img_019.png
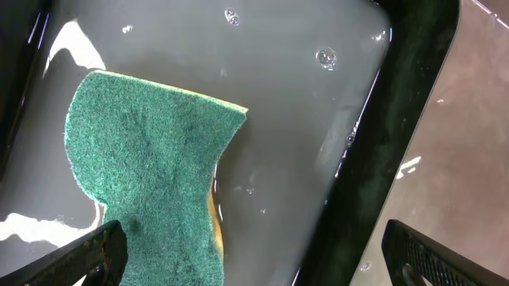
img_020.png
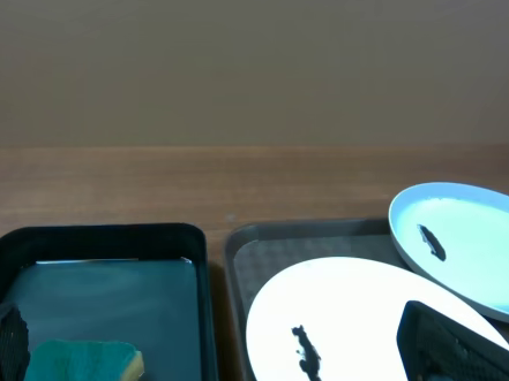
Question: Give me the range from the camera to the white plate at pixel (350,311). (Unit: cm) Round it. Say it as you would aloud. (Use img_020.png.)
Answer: thirty-two centimetres

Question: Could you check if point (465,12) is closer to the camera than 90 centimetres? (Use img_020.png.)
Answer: yes

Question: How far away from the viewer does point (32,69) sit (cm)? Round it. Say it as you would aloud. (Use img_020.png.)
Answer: fifty centimetres

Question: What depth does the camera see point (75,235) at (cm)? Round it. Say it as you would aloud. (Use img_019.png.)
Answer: thirteen centimetres

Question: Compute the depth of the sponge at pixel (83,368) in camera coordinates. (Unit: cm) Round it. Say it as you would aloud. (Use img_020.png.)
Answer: twenty-two centimetres

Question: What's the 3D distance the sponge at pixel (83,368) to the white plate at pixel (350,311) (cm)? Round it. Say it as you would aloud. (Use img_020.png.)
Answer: twenty-one centimetres

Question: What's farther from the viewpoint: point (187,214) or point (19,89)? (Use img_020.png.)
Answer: point (19,89)

